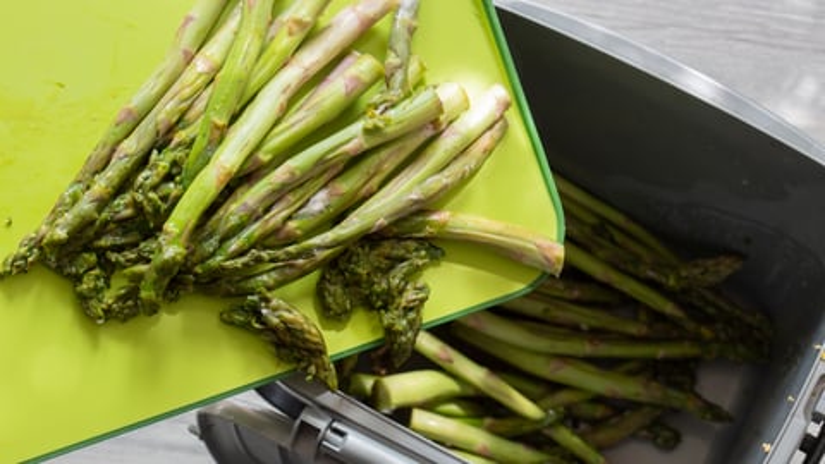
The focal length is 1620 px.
The wilted asparagus at [380, 289] lies at a distance from the asparagus spear at [593, 342] of about 163 millimeters.
Depth-wise, of the asparagus spear at [593, 342] and the wilted asparagus at [380, 289], the nearer is the wilted asparagus.
